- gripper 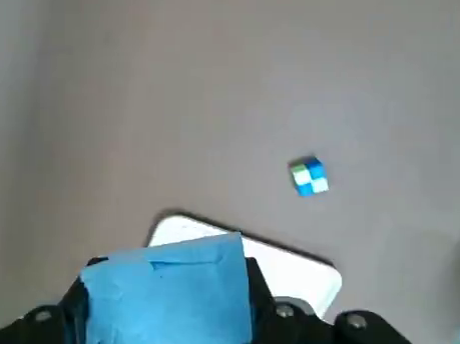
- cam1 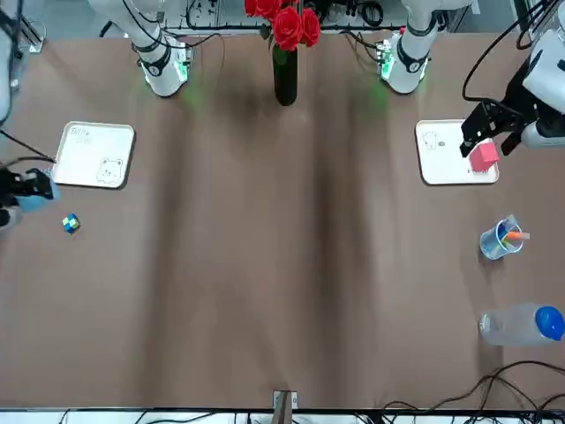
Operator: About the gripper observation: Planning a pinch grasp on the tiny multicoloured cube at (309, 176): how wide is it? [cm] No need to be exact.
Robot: around 5 cm
